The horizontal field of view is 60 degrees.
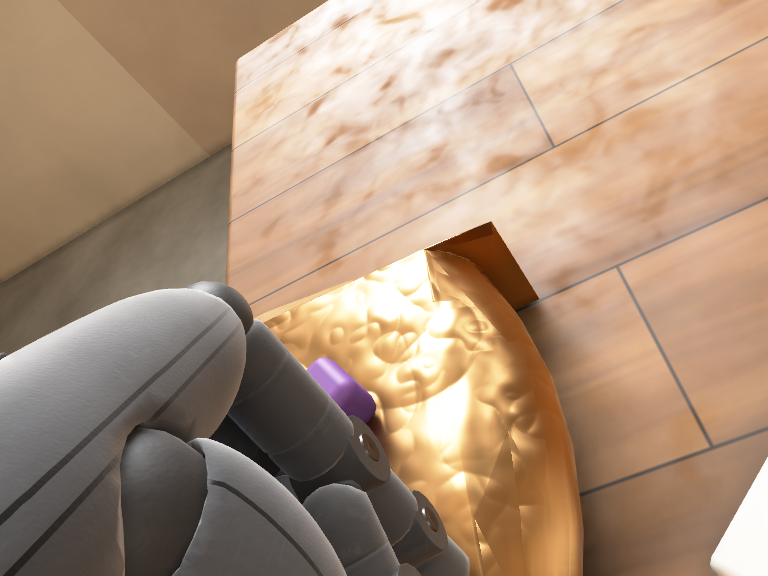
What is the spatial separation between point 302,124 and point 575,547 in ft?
1.252

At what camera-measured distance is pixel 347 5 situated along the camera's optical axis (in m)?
0.582

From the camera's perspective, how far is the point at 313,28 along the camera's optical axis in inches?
23.25

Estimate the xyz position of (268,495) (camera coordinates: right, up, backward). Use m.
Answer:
(-0.015, -0.028, -0.089)

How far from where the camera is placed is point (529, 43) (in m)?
0.416

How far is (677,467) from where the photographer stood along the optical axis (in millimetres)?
232

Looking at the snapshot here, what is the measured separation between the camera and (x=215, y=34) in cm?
202.6

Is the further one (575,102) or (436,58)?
(436,58)

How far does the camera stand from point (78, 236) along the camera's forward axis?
251.0 cm

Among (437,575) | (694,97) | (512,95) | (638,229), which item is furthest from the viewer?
(512,95)

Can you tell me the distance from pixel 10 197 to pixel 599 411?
2544 mm

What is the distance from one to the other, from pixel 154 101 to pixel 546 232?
2.093 meters

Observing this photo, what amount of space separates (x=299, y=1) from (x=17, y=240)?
1400mm

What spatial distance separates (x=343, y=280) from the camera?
37.8 cm

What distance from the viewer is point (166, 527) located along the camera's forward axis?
0.078 m

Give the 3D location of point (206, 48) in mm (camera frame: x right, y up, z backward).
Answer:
(-547, 738, -2053)

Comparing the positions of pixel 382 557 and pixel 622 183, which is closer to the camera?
pixel 382 557

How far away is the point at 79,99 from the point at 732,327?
2.254m

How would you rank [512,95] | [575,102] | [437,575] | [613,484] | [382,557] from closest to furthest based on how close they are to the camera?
[382,557] < [437,575] < [613,484] < [575,102] < [512,95]

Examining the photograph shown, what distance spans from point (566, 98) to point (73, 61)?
204.7cm

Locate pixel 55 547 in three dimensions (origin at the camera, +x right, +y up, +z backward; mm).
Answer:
(-32, -25, -64)

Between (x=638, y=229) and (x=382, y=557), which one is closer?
(x=382, y=557)

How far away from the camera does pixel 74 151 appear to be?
2251 mm
